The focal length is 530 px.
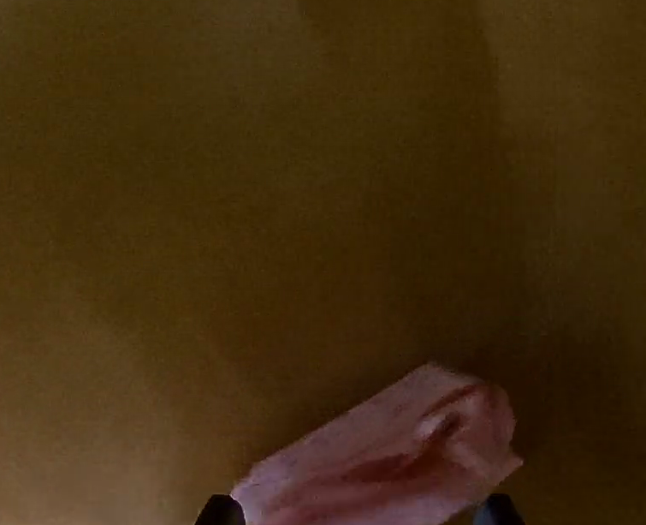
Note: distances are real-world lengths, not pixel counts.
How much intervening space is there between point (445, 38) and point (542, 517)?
12.8cm

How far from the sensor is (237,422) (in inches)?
5.69

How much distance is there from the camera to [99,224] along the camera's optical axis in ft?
0.35

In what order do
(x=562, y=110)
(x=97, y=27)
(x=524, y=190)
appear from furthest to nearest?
1. (x=524, y=190)
2. (x=562, y=110)
3. (x=97, y=27)

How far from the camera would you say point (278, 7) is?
0.10 m

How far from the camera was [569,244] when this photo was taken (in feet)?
0.43

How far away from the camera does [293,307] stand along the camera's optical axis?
5.24 inches

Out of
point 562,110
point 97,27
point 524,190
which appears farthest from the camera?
point 524,190

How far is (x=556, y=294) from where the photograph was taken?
0.14 metres

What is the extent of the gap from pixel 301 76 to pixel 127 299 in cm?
6.3

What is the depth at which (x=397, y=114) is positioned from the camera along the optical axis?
0.388ft

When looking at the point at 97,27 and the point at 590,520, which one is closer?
the point at 97,27

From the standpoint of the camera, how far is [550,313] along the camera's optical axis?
0.15 m

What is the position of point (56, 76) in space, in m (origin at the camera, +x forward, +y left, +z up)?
(0.088, 0.051, 0.038)

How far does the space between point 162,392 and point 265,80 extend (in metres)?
0.08

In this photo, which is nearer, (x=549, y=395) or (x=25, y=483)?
(x=25, y=483)

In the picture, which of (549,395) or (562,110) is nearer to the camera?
(562,110)

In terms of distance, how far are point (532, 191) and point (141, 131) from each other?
97 mm

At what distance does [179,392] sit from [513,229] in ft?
0.34

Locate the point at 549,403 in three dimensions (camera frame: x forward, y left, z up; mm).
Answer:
(148, -71, -42)

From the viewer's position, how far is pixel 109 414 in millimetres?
127

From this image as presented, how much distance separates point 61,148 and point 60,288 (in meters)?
0.03

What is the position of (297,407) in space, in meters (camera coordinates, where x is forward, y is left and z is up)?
(0.149, 0.008, -0.042)
